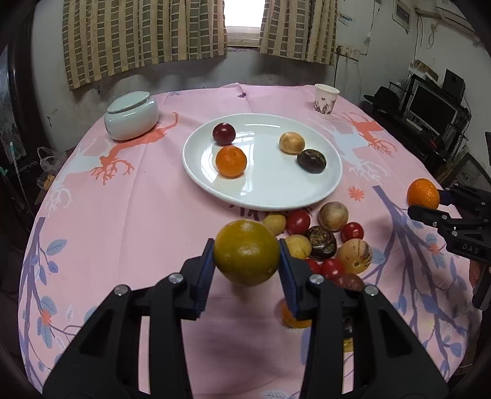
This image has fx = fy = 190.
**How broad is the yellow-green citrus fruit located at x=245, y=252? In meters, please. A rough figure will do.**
Roughly 0.04m

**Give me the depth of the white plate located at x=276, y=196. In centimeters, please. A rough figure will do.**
Roughly 25cm

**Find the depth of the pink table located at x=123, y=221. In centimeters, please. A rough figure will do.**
Roughly 21cm

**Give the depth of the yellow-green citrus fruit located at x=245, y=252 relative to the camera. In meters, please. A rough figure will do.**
Roughly 0.09m

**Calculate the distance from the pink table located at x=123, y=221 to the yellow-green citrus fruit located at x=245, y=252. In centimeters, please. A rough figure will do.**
Roughly 20cm

